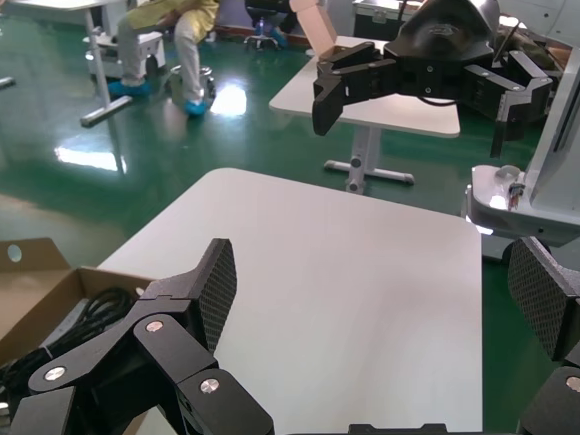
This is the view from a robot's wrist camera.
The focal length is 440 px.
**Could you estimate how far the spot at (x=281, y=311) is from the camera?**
approx. 0.65 m

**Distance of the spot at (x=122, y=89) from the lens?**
approx. 3.63 m

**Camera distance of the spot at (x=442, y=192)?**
approx. 2.51 m

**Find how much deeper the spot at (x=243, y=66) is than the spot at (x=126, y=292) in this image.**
approx. 3.94 m

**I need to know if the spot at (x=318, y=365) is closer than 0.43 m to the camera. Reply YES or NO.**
NO

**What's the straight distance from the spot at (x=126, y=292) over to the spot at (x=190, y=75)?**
approx. 2.87 m

